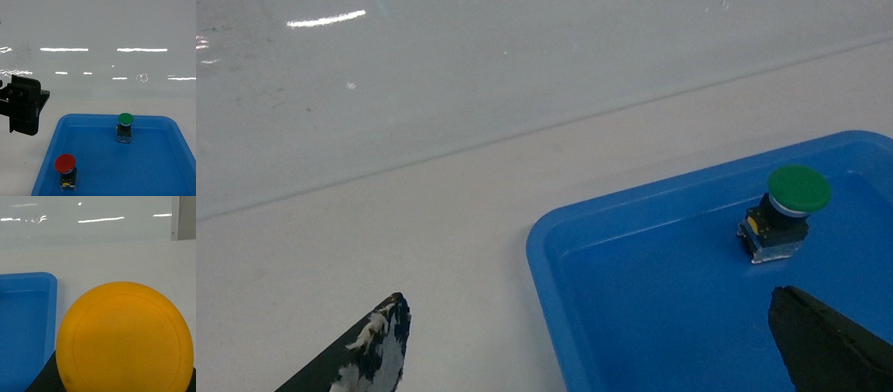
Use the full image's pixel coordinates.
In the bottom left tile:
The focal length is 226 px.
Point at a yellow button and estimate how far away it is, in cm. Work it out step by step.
Location: (125, 344)
Edges: (56, 345), (192, 345)
Size in the image = 192 - 56 = 136 px
Actual size ≈ 4.0 cm
Depth = focal length × actual size / size in the image = 226 × 4.0 / 136 = 6.6 cm
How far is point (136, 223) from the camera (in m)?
0.61
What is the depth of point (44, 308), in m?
0.42
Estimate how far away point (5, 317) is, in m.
0.41
